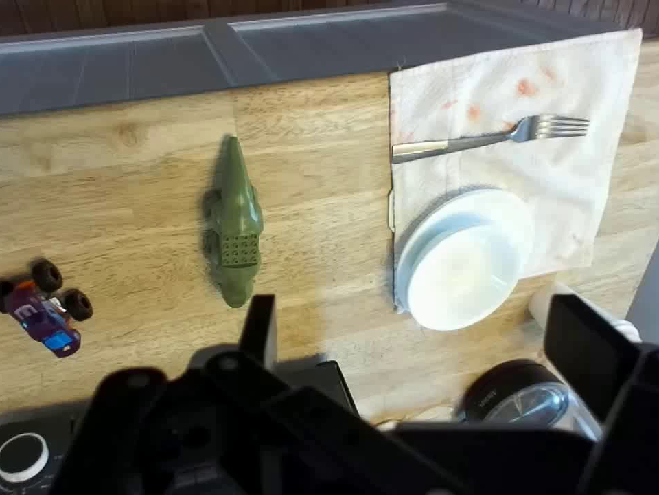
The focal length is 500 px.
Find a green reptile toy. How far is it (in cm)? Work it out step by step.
Location: (240, 227)
Edge pixels: (233, 137), (238, 306)
Size in pixels = √((238 − 233)² + (306 − 137)²) = 169 px
Physical size ≈ 15.5 cm
Distance = focal length × physical size / size in pixels = 500 × 15.5 / 169 = 45.9 cm
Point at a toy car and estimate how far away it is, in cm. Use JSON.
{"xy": [40, 312], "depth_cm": 43.3}
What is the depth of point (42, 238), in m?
0.43
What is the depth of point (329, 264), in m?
0.54
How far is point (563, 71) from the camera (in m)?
0.48
